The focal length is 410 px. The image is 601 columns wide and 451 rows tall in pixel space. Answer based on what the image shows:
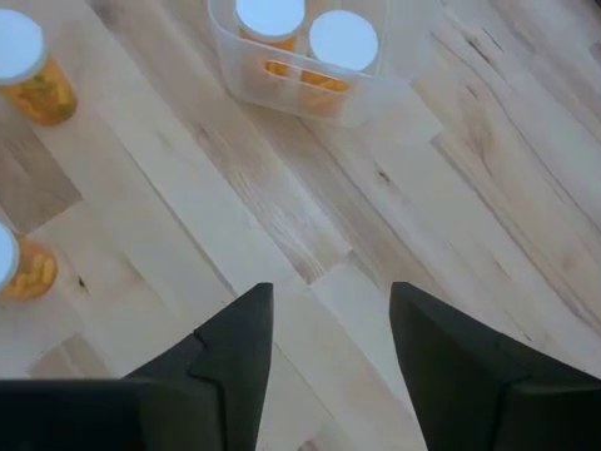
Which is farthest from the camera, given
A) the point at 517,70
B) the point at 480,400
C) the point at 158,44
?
the point at 517,70

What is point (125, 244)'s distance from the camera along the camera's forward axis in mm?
281

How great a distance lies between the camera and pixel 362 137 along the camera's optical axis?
329mm

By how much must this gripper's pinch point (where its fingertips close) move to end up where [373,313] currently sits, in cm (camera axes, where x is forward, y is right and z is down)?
(19.1, 4.5, 4.6)

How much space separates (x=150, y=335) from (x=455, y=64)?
333 mm

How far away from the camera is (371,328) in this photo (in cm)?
29.7

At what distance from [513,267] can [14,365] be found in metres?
0.365

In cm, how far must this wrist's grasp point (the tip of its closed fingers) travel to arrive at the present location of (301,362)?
19.1

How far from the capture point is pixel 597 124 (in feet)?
1.220

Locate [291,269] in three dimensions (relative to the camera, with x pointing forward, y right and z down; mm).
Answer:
(297, -7, 32)

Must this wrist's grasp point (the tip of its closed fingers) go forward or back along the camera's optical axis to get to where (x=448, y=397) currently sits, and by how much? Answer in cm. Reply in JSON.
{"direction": "back", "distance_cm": 3.6}

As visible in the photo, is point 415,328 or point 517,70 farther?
point 517,70

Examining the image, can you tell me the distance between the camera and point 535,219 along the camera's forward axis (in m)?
0.340

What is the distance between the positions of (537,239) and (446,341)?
0.313 metres

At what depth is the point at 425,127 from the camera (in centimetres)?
34.1

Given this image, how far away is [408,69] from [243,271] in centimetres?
22.2

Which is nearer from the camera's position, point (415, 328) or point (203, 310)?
point (415, 328)

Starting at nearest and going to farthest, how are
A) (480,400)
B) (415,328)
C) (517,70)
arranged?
(480,400) < (415,328) < (517,70)

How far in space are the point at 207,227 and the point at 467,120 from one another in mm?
236

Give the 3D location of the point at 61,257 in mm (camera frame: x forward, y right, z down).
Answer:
(272, -162, 22)

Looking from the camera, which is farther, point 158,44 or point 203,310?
point 158,44

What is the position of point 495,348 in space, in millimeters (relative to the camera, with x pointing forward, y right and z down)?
(68, 32, 21)

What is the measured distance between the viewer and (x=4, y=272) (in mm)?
204

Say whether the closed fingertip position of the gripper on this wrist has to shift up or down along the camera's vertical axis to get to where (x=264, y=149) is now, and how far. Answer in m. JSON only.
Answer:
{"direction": "up", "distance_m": 0.077}

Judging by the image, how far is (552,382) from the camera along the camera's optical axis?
0.057m

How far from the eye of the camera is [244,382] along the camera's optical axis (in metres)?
0.073

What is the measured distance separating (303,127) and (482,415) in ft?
0.926
